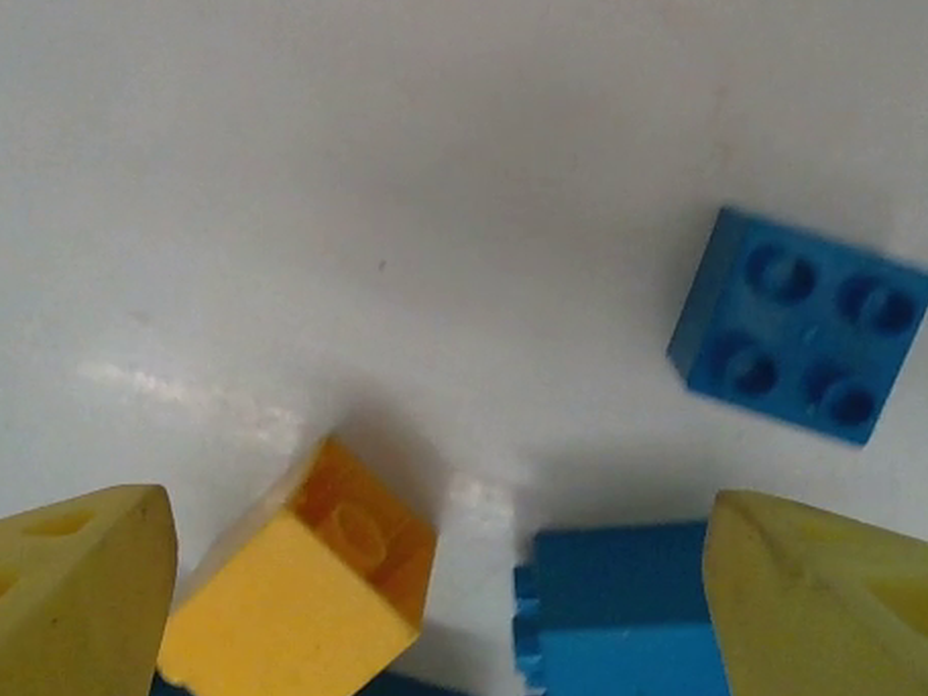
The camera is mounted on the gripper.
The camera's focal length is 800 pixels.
Q1. Pick right or left: where are the gripper jaws relative to the blue plastic bricks in the photo?
A: left B: right
A1. A

Q2. Name the horizontal side of the gripper, as seen in the picture, where the small yellow-orange plastic brick at [296, 597] is.
A: right B: left
A2. B

Q3. Would the fingertips end up short of the blue plastic bricks if the gripper moved forward exactly 0.06 metres?
A: Yes B: No
A3. B

